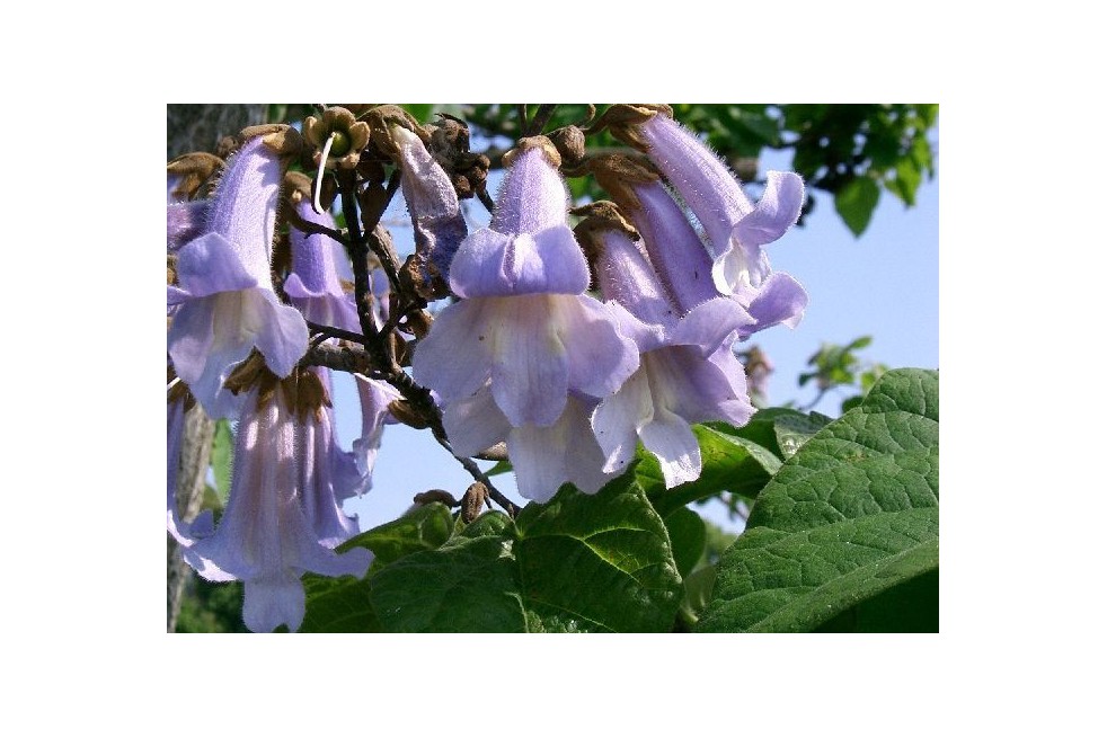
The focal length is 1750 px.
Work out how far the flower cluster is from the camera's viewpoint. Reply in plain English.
Depth: 30.7 centimeters.

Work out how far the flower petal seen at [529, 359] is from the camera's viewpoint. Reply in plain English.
Depth: 30.4 centimeters.

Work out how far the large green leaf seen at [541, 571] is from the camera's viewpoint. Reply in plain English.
Depth: 34.3 centimeters.

